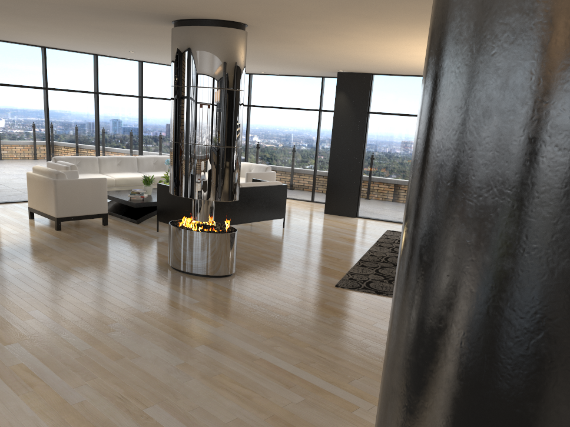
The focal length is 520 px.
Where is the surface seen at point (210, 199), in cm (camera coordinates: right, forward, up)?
(-82, 574, 15)

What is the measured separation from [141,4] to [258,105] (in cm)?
727

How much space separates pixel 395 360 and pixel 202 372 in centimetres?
286

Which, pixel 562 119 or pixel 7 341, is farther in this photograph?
pixel 7 341

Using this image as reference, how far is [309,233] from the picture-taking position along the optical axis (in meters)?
8.70

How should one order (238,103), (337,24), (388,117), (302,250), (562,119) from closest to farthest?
(562,119) → (337,24) → (238,103) → (302,250) → (388,117)

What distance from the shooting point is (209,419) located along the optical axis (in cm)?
312

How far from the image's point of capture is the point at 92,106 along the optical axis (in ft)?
33.8

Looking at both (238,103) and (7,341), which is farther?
(238,103)

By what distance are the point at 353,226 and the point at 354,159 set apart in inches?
58.7

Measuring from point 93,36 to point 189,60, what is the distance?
2.75 m

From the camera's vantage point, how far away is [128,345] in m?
4.05

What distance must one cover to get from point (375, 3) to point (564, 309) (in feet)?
12.4

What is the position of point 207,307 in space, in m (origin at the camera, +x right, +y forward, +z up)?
(-0.75, 4.98, -0.92)

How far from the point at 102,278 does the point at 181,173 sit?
144 centimetres

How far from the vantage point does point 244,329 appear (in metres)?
4.54

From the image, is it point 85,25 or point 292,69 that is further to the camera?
point 292,69

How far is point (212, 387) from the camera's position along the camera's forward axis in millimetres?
3504

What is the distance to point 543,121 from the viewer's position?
0.86 m

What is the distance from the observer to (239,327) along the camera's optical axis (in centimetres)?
456

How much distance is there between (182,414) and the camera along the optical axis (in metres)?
3.15

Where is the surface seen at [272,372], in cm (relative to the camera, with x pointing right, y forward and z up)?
(-9, 379, -118)

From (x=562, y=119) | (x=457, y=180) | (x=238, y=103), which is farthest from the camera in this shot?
(x=238, y=103)
